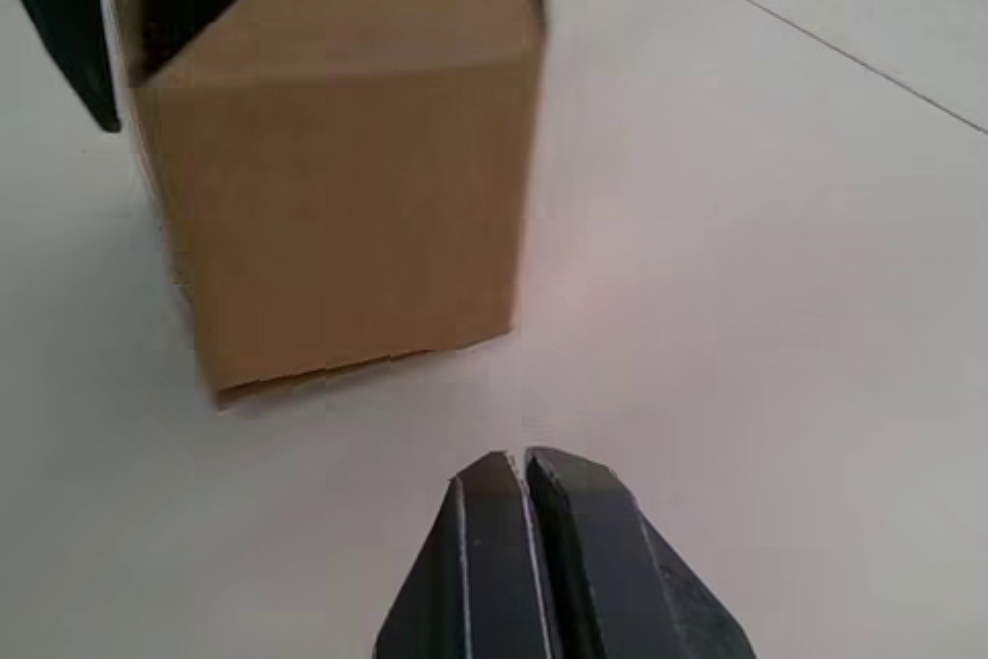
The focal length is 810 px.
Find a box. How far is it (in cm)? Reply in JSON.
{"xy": [336, 109], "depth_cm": 13.1}
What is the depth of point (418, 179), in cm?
14.7
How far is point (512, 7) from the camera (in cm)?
12.9
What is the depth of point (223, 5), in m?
0.132
